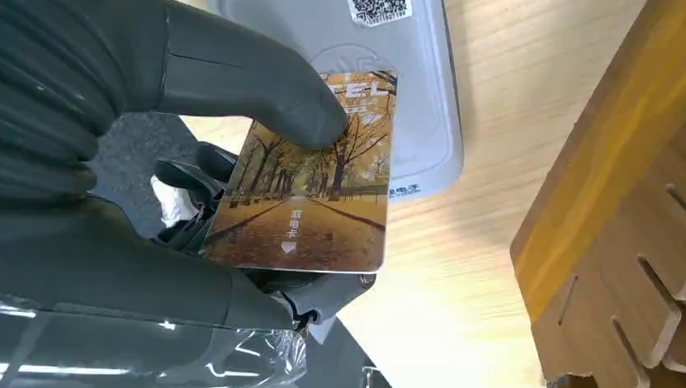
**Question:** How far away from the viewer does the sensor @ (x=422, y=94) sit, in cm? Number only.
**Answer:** 16

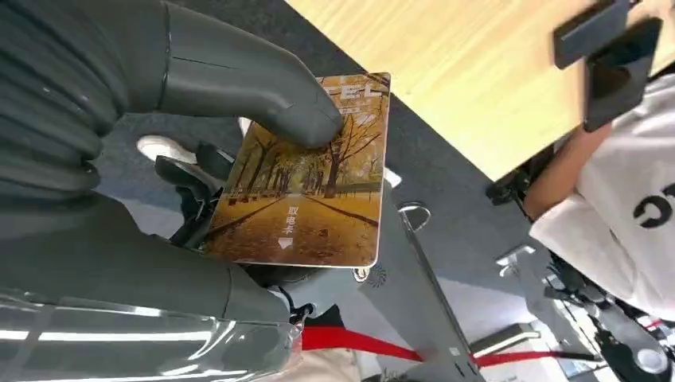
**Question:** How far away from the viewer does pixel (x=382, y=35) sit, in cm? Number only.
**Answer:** 31

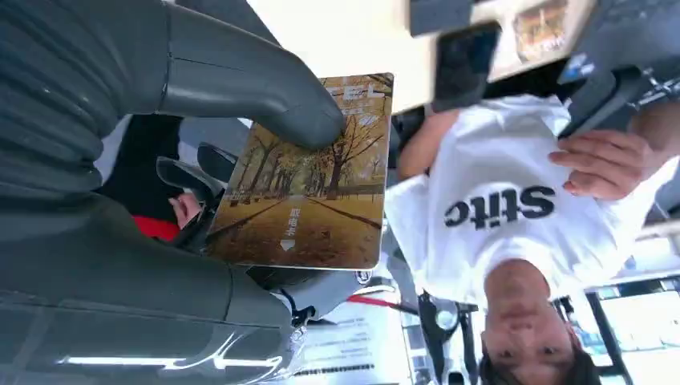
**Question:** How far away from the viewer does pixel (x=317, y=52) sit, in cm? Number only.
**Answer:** 43

